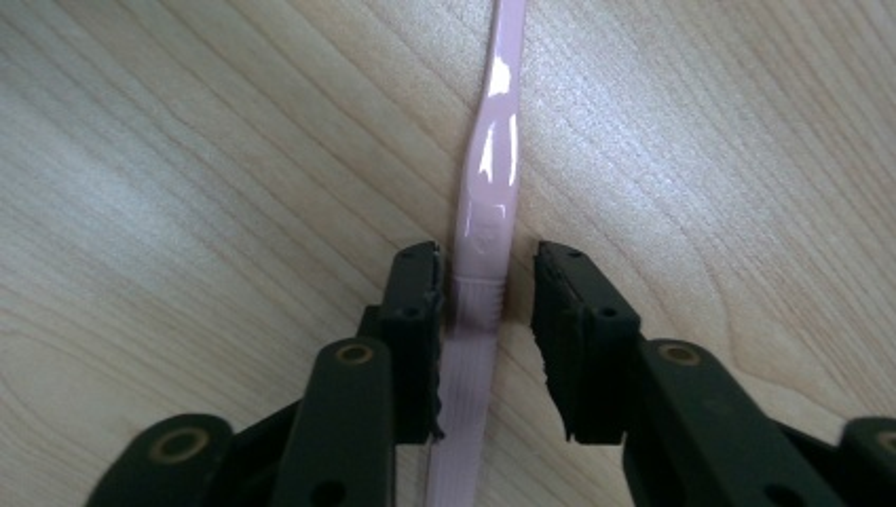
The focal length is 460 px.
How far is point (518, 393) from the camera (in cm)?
12.0
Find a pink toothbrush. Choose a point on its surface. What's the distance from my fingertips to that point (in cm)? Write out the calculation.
Where the fingertips would meet: pixel (483, 279), depth ≈ 11.2 cm
Pink toothbrush: pixel (487, 191), depth ≈ 10.0 cm
Forward = object depth - fingertip depth = 10.0 - 11.2 = -1.2 cm
Right of the fingertips ≈ 0.0 cm
Down from the fingertips ≈ -2.0 cm
Distance = √(forward² + right² + down²) = √((-1.2)² + 0.0² + (-2.0)²) = 2.3 cm
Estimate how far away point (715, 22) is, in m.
0.097
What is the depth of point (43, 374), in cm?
11.8
